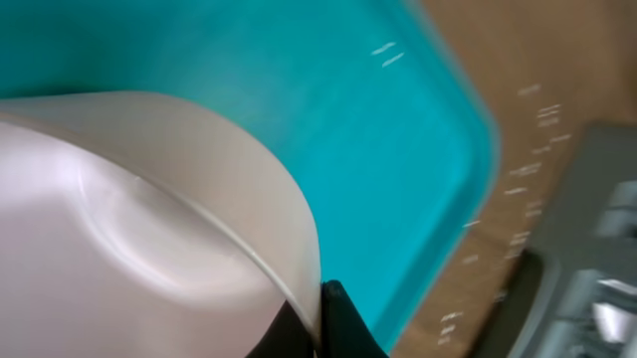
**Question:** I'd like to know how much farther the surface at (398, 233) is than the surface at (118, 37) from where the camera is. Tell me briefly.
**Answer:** About 105 mm.

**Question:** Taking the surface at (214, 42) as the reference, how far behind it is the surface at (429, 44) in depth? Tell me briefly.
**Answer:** Around 55 mm deeper.

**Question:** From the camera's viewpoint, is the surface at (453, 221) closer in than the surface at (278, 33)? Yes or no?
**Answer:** no

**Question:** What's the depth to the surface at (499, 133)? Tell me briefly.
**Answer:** I'd estimate 275 mm.

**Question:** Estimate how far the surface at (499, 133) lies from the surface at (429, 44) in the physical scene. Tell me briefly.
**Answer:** About 118 mm.

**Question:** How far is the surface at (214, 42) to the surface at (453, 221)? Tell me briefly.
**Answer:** Close to 212 mm.

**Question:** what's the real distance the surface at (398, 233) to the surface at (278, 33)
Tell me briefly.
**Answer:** The distance is about 157 mm.

